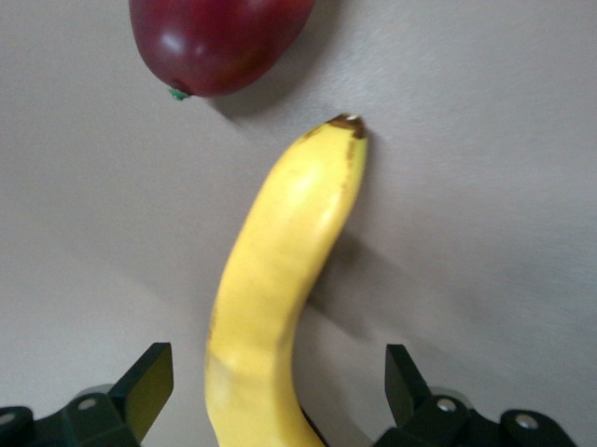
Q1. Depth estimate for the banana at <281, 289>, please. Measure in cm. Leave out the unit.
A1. 14.0

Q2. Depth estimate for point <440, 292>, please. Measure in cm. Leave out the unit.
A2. 15.8

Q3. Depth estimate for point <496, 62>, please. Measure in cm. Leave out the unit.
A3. 13.7

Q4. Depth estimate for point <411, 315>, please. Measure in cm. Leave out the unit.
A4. 16.4

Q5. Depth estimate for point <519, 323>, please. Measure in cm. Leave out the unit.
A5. 15.1

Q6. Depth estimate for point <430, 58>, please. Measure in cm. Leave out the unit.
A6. 14.3

